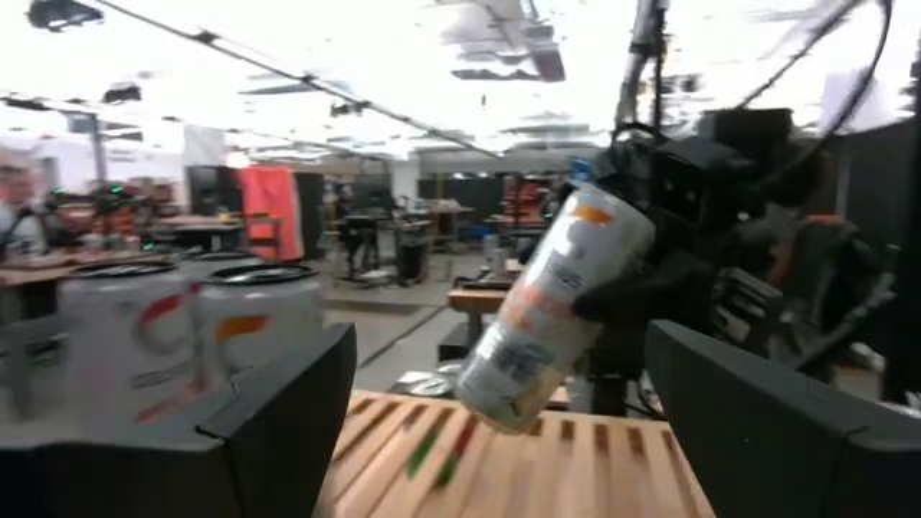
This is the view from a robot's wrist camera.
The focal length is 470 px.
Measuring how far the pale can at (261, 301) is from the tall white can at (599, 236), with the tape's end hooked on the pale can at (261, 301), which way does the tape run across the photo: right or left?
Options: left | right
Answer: right
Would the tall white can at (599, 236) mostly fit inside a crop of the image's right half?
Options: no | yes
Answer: yes
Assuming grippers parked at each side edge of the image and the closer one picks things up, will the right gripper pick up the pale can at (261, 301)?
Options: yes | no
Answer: no
